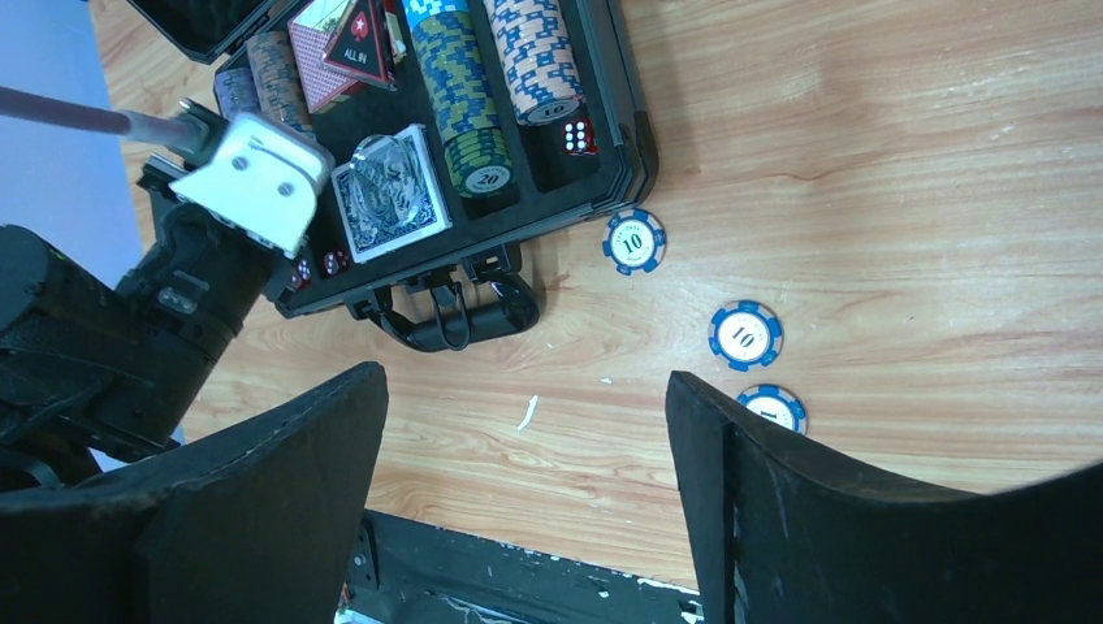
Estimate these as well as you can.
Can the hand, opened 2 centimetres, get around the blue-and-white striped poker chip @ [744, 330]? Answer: no
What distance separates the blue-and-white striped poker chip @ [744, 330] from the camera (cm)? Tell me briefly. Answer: About 30.8 centimetres from the camera.
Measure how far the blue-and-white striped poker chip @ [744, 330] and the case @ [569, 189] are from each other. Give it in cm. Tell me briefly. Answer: About 12.4 centimetres.
